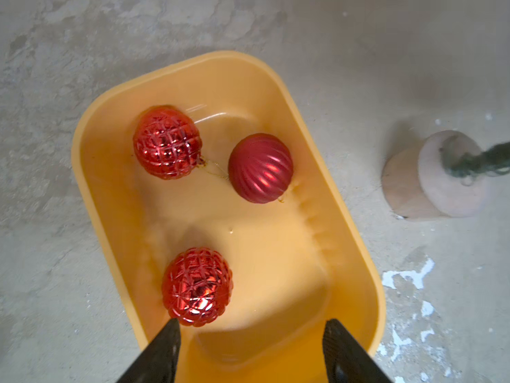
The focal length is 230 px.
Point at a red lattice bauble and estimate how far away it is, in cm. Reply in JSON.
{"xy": [196, 287], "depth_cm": 17.1}
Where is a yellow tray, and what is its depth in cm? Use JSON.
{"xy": [292, 249], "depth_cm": 22.9}
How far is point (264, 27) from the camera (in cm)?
26.4
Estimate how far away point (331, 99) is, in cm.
26.0
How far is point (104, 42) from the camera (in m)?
0.240
